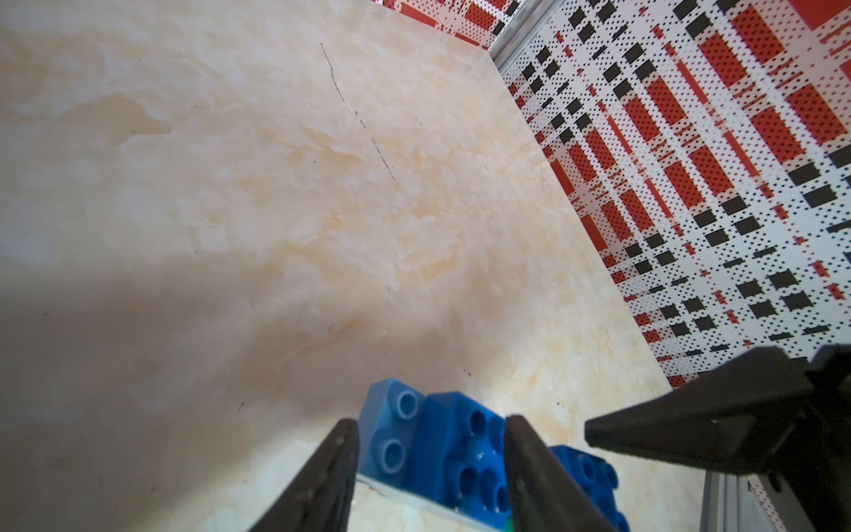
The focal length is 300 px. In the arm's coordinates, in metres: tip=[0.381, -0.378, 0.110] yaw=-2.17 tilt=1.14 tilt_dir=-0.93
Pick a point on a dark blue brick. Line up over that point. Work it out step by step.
Dark blue brick: at (460, 456)
Spot straight below the gripper: (402, 435)
Offset right in the image ≈ 0.014 m
Offset up in the image ≈ -0.006 m
Image right, in the arm's axes = (cos(yaw), sin(yaw)) = (cos(-2.17), sin(-2.17)) = (-0.564, -0.826)
Image up, in the arm's axes = (-sin(yaw), cos(yaw)) = (0.826, -0.564)
Move = offset right · image right + offset up · image up = 0.014 · (-0.564, -0.826) + (-0.006) · (0.826, -0.564) = (-0.013, -0.008) m
Goal = tip + move = (0.381, -0.378) + (-0.013, -0.008) = (0.368, -0.386) m
Length of the move = √((-0.013)² + (-0.008)²) = 0.015 m
Lined up to begin with (within 0.02 m)? 0.015 < 0.02, so yes
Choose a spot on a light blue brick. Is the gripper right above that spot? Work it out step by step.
Light blue brick: at (390, 433)
Spot straight below the gripper: (402, 435)
Offset right in the image ≈ -0.004 m
Offset up in the image ≈ 0.000 m
Image right, in the arm's axes = (cos(yaw), sin(yaw)) = (cos(-2.17), sin(-2.17)) = (-0.564, -0.826)
Image up, in the arm's axes = (-sin(yaw), cos(yaw)) = (0.826, -0.564)
Move = offset right · image right + offset up · image up = -0.004 · (-0.564, -0.826) + 0.000 · (0.826, -0.564) = (0.002, 0.003) m
Goal = tip + move = (0.381, -0.378) + (0.002, 0.003) = (0.383, -0.375) m
Length of the move = √(0.002² + 0.003²) = 0.004 m
Lined up (within 0.02 m)? 0.004 < 0.02, so yes
